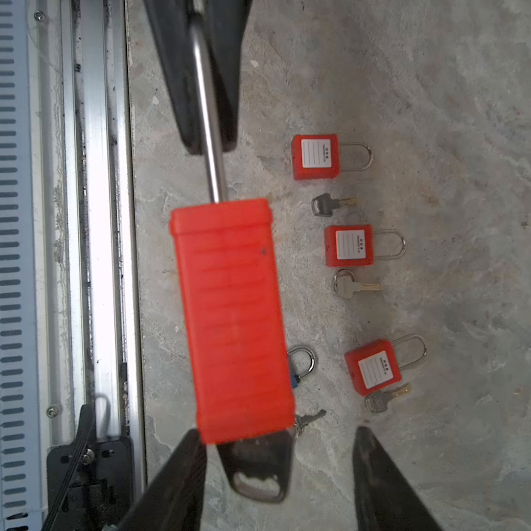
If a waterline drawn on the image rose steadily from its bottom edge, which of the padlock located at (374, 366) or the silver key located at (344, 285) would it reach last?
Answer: the silver key
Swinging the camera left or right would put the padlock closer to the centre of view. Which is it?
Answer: right
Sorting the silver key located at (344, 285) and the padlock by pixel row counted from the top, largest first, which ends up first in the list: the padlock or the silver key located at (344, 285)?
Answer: the padlock
